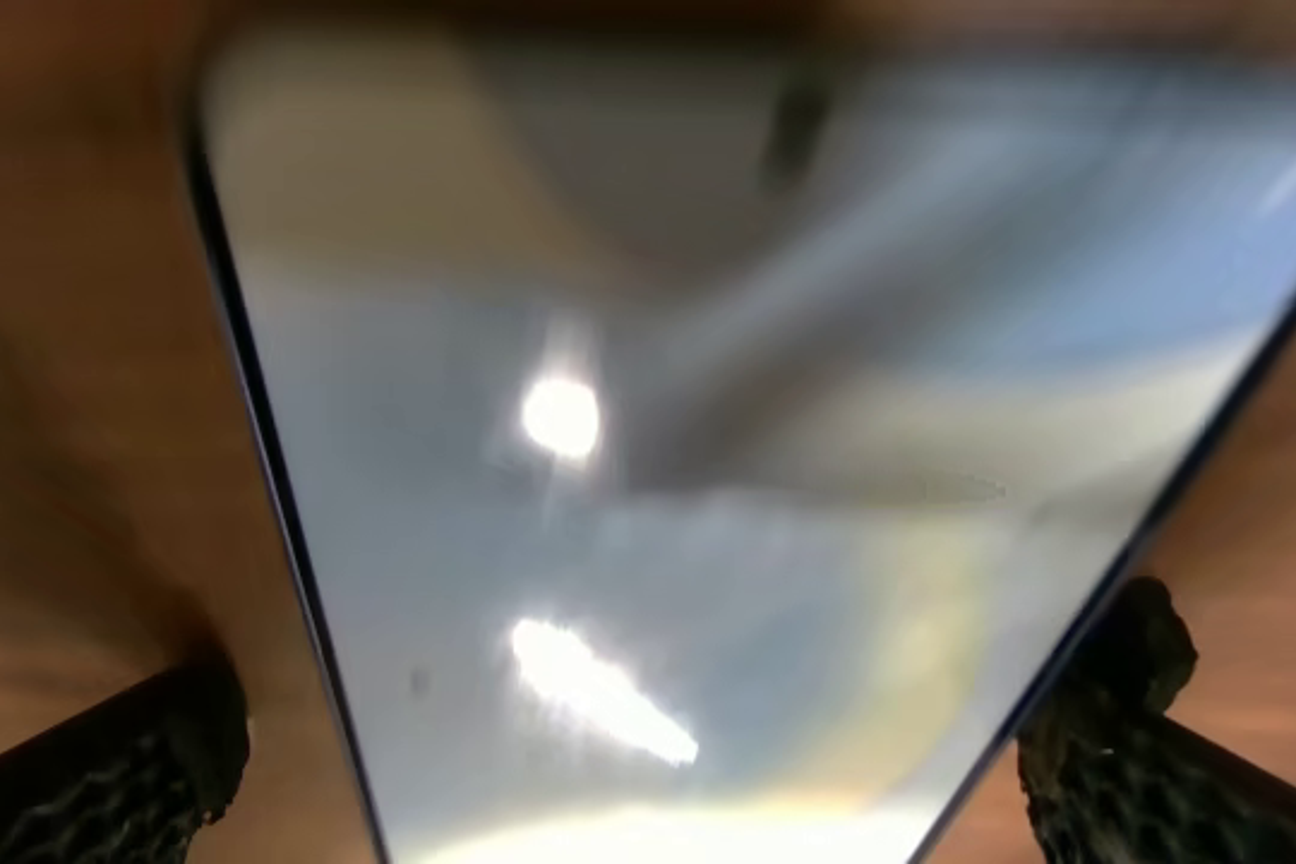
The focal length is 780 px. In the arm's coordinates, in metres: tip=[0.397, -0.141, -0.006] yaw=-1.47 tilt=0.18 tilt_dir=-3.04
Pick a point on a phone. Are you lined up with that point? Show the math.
Phone: pixel (759, 344)
Spot straight below the gripper: (586, 694)
Offset right in the picture ~ 0.014 m
Offset up in the picture ~ 0.051 m
Picture right, in the arm's axes = (cos(yaw), sin(yaw)) = (cos(-1.47), sin(-1.47)) = (0.101, -0.995)
Picture up, in the arm's axes = (-sin(yaw), cos(yaw)) = (0.995, 0.101)
Move = offset right * picture right + offset up * picture up = 0.014 * (0.101, -0.995) + 0.051 * (0.995, 0.101) = (0.052, -0.009) m
Target = tip + move = (0.397, -0.141) + (0.052, -0.009) = (0.449, -0.150) m
Distance to move = sqrt(0.052**2 + (-0.009)**2) = 0.053 m
Lined up (within 0.02 m)? 0.053 >= 0.02, so no
